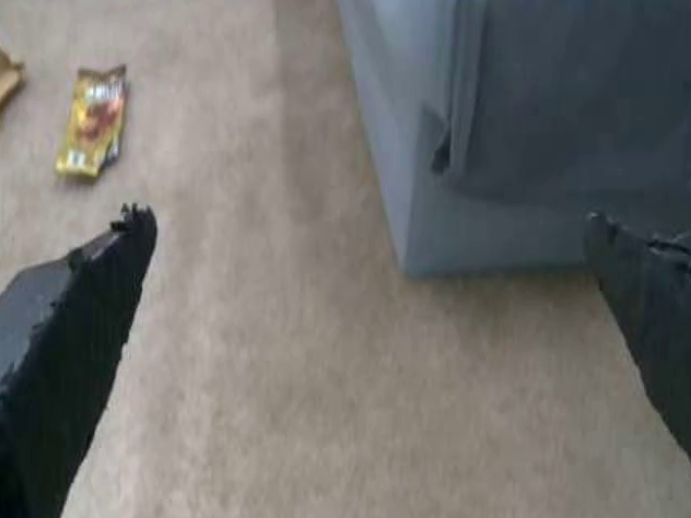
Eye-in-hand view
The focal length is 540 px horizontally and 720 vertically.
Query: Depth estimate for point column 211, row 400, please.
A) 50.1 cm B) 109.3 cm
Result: A) 50.1 cm
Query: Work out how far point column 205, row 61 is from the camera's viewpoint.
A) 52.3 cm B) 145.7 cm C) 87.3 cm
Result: C) 87.3 cm
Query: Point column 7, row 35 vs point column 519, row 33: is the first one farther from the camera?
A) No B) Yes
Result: B) Yes
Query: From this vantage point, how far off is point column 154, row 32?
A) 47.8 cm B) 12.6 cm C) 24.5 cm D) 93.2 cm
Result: D) 93.2 cm
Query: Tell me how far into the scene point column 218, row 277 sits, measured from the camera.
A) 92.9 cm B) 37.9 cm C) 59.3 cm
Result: C) 59.3 cm
